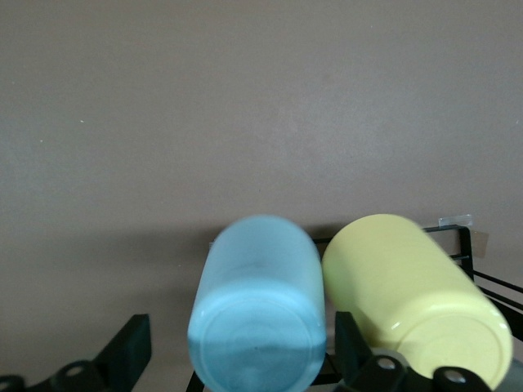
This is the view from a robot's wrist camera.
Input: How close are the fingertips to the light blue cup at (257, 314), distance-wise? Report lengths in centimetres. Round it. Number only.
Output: 4
